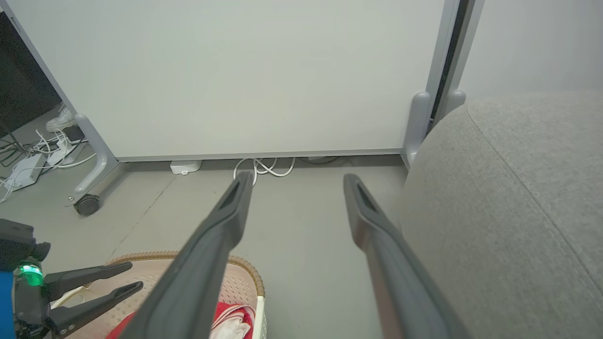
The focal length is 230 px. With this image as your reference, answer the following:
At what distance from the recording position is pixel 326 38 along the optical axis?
0.481 metres

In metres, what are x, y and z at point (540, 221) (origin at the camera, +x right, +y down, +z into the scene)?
(0.170, 0.037, 0.152)

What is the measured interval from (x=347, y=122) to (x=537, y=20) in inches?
16.85

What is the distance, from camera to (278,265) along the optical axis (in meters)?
0.498

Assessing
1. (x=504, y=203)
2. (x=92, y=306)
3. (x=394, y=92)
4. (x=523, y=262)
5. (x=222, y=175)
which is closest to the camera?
(x=523, y=262)

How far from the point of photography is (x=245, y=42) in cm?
49.8

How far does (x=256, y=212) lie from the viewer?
617 millimetres

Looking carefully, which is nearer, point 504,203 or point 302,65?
point 504,203

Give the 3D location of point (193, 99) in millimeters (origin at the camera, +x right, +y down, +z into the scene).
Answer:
(-275, -180, 595)

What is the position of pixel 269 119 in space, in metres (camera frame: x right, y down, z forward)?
(-0.080, -0.131, 0.616)

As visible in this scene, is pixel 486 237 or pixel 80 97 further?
pixel 80 97

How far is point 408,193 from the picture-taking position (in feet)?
1.241

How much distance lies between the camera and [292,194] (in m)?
0.657

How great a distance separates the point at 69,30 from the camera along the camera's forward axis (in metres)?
0.505

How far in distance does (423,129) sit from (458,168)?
40.0 cm

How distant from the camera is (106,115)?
65.1 centimetres

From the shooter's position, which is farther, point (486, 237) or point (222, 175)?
point (222, 175)

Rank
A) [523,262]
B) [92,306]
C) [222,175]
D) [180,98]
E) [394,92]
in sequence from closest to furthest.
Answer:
[523,262] < [92,306] < [394,92] < [180,98] < [222,175]

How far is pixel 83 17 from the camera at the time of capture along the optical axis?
486 millimetres

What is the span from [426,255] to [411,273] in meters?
0.263

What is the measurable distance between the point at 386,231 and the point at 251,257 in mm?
497

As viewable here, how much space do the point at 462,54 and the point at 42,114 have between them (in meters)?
2.228

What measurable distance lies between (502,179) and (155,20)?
25.81 inches
